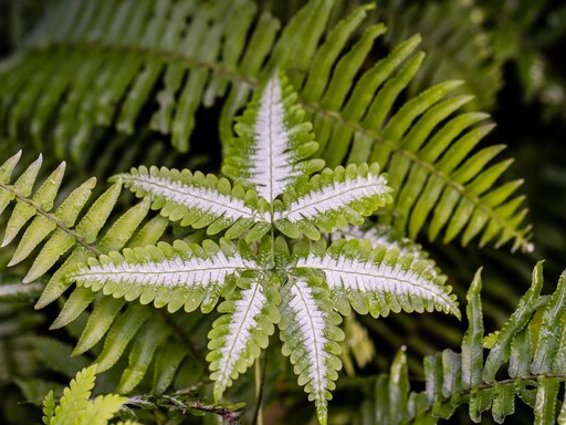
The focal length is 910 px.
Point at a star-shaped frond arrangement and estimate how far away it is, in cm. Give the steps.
Pixel: (280, 257)
Edges: (117, 177), (456, 303)
Apparent size = √((456 - 117)² + (303 - 177)²) = 362 px
Real size ≈ 19.0 cm
Distance from the camera = focal length · real size / apparent size = 910 · 19.0 / 362 = 47.8 cm
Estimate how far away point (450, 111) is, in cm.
56.8
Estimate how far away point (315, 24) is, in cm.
60.2
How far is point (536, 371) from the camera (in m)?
0.483
